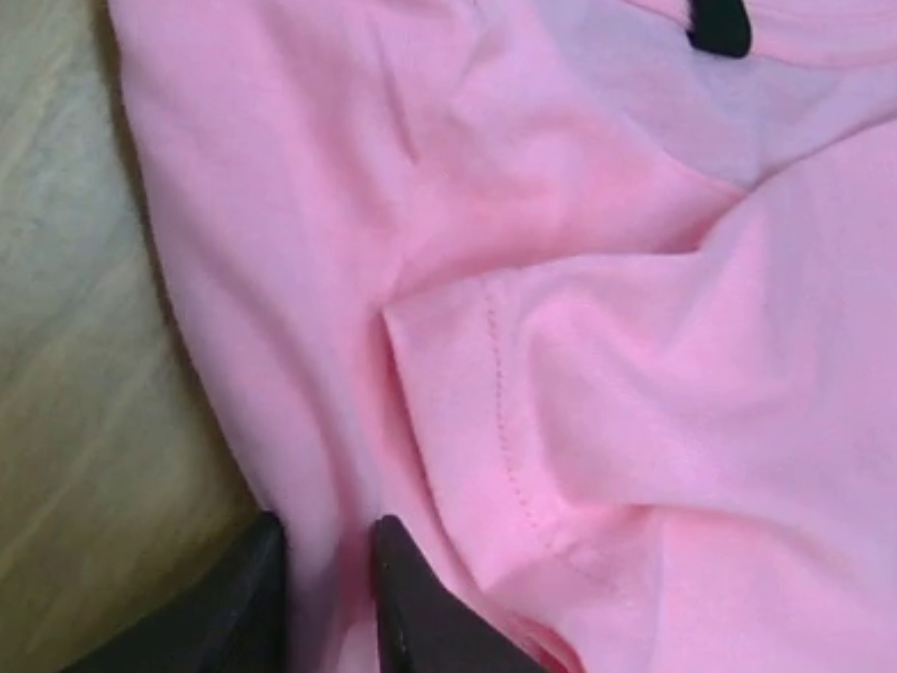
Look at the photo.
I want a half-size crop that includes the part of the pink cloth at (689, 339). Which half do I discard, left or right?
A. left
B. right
A
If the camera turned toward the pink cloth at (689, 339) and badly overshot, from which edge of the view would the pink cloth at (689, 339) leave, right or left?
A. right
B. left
B
